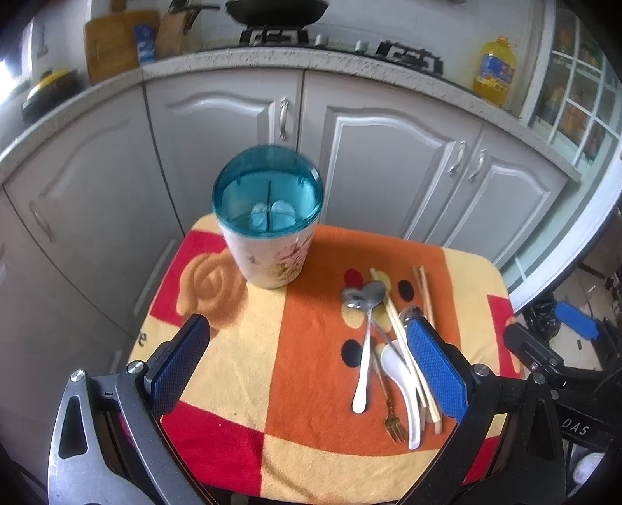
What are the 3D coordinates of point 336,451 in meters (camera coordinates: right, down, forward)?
(0.031, 0.210, 0.189)

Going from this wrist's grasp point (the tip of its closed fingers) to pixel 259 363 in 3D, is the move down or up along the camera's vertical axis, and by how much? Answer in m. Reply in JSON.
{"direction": "down", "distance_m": 0.089}

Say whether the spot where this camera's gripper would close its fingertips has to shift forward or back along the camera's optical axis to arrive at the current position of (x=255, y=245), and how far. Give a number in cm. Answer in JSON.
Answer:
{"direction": "forward", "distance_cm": 9.8}

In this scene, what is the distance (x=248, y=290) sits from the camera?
0.308 metres

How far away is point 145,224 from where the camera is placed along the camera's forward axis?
2.112ft

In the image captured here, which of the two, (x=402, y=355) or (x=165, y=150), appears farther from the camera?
(x=165, y=150)

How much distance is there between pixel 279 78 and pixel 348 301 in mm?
479

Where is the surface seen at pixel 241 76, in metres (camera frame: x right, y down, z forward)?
(-0.149, -0.406, 0.421)

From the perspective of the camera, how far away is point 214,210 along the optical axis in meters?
0.226

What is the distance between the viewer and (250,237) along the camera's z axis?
8.60 inches

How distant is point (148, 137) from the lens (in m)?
0.536

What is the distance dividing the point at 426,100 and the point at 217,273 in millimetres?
545

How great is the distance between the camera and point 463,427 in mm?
42

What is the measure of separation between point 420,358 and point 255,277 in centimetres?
23.0

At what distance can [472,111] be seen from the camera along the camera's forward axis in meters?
0.372

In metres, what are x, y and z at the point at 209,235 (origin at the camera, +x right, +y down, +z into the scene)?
(-0.157, -0.031, 0.361)

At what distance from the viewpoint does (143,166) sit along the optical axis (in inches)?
22.08

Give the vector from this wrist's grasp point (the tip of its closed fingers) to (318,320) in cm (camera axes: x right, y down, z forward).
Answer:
(1.4, 4.8, 16.0)

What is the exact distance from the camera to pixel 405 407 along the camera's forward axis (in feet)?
0.726

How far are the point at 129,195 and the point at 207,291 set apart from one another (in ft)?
1.617

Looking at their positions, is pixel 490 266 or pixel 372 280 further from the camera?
pixel 490 266

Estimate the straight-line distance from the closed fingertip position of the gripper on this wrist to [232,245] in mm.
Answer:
147

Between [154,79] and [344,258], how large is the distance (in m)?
0.659

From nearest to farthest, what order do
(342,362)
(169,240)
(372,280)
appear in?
(342,362) → (372,280) → (169,240)

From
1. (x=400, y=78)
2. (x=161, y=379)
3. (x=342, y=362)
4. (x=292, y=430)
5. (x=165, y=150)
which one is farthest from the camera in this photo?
(x=165, y=150)

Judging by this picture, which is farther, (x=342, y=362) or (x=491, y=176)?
(x=491, y=176)

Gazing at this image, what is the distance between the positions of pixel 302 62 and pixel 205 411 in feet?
1.961
